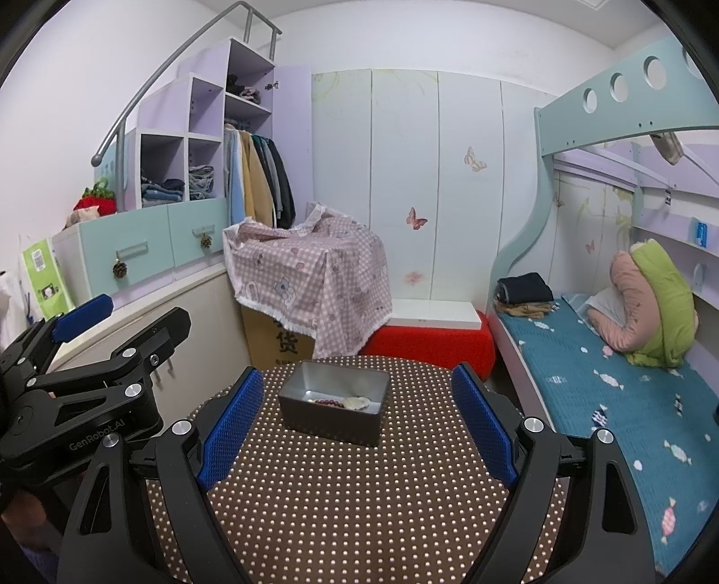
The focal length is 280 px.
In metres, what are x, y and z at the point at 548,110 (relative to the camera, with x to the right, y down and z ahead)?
(1.074, -1.049, 0.972)

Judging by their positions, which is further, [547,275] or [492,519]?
[547,275]

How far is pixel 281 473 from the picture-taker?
299mm

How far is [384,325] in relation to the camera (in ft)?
4.906

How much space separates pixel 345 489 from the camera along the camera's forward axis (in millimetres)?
278

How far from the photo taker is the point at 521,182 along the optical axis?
1.342 meters

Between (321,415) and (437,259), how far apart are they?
4.815 ft

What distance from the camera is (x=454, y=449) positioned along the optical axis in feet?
1.075

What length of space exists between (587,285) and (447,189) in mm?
1189

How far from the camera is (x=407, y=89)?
1293mm

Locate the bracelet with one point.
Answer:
[328, 403]

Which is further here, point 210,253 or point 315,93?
point 315,93

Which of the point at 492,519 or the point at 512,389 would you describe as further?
the point at 512,389

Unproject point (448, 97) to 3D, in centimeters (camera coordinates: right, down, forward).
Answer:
(55.9, -120.5, 126.1)

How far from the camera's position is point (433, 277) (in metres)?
1.688

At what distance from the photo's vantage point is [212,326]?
997 millimetres

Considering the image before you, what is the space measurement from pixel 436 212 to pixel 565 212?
87.4 centimetres

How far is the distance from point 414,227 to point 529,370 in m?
1.035
